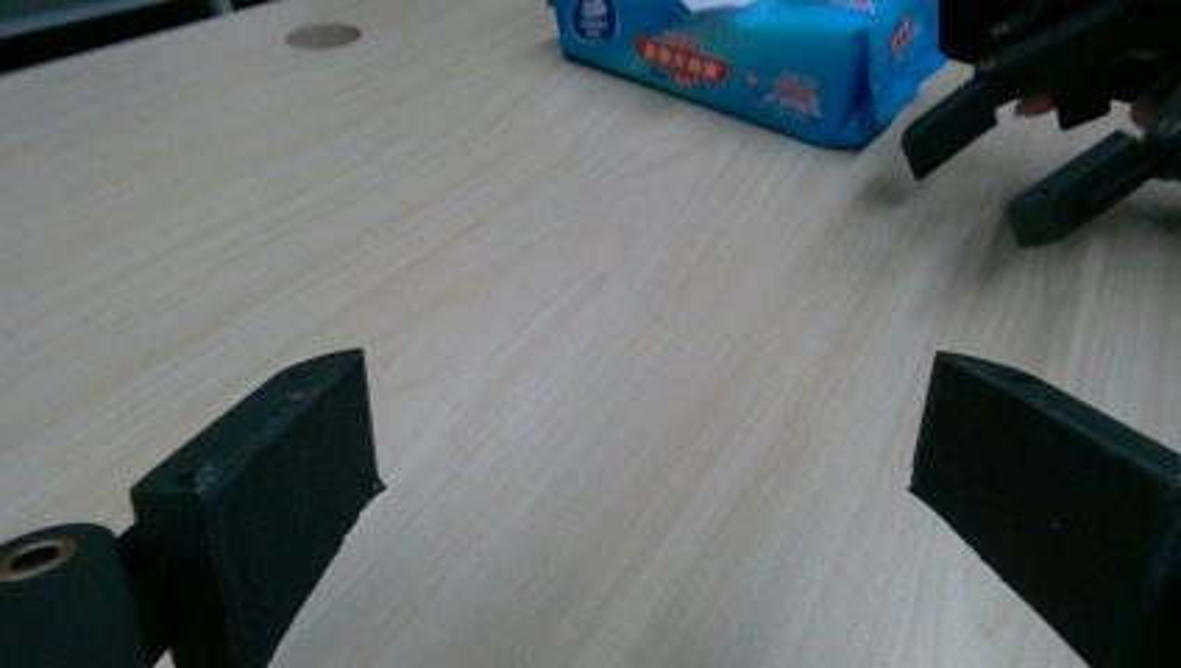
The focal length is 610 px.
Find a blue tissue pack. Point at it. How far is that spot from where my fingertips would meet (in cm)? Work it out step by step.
Where the fingertips would meet: at (642, 374), depth ≈ 11.4 cm
Blue tissue pack: at (814, 68), depth ≈ 30.0 cm
Ahead = object depth - fingertip depth = 30.0 - 11.4 = 18.6 cm
Right of the fingertips ≈ 10.2 cm
Down from the fingertips ≈ -14.0 cm
Distance = √(ahead² + right² + down²) = √(18.6² + 10.2² + (-14.0)²) = 25.4 cm
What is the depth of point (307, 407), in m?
0.07
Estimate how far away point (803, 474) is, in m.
0.18
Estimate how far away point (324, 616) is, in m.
0.15
